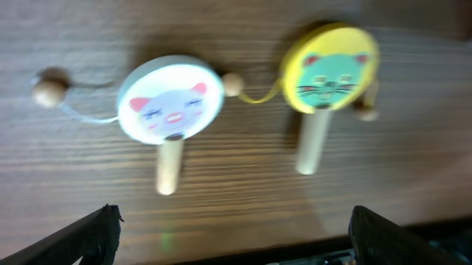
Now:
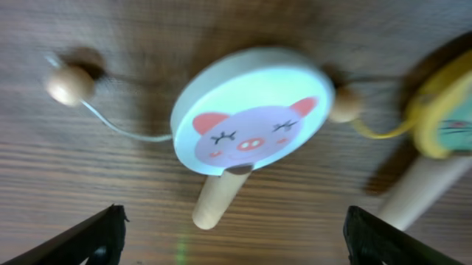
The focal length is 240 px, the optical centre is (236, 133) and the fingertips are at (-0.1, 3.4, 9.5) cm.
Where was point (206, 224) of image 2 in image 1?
[166, 188]
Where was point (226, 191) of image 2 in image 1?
[170, 156]
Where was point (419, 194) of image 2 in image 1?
[310, 142]
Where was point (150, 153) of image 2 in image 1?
[113, 138]
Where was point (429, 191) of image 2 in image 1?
[314, 138]
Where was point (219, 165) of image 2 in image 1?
[158, 135]
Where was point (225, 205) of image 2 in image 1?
[174, 167]
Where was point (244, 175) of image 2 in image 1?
[178, 141]
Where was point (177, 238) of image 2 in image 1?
[152, 215]
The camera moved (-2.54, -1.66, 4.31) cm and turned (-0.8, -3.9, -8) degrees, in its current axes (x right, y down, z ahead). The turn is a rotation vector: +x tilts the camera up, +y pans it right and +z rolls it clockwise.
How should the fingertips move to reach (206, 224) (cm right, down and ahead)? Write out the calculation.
In image 1: (166, 188)
Lens distortion: small
Without the rotation = (166, 188) rotated by (0.8, 3.9, 8) degrees = (177, 175)
Shift in y = 175 - 224 = -49 px
Pixels from centre = 175 - 133 = 42 px
Depth = (focal length * move down - pixels from centre * move ahead) / shift = (240 * (-1.66) - 42 * 4.31) / (-49) = (-398.4 - 181.02) / (-49) = -579.42 / (-49) = 11.8 cm
Right of the camera = (x - centre x) * depth / focal length = (206 - 236) * 11.8 / 240 = -1.5 cm
Down from the camera = (y - centre y) * depth / focal length = (224 - 133) * 11.8 / 240 = 4.5 cm
From the fingertips = (right, down, depth) - fingertips = (-1.5, 4.5, 11.8) - (-0.1, 3.4, 9.5) = (-1.4, 1.1, 2.3) cm
Between the fingers? no
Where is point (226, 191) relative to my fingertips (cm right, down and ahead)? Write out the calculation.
In image 1: (170, 156)
Lens distortion: small
Without the rotation = (170, 156) rotated by (0.8, 3.9, 8) degrees = (185, 144)
Shift in y = 144 - 191 = -47 px
Pixels from centre = 144 - 133 = 11 px
Depth = (focal length * move down - pixels from centre * move ahead) / shift = (240 * (-1.66) - 11 * 4.31) / (-47) = (-398.4 - 47.41) / (-47) = -445.81 / (-47) = 9.5 cm
Right of the camera = (x - centre x) * depth / focal length = (226 - 236) * 9.5 / 240 = -0.4 cm
Down from the camera = (y - centre y) * depth / focal length = (191 - 133) * 9.5 / 240 = 2.3 cm
From the fingertips = (right, down, depth) - fingertips = (-0.4, 2.3, 9.5) - (-0.1, 3.4, 9.5) = (-0.3, -1.1, 0.0) cm
Between the fingers? yes
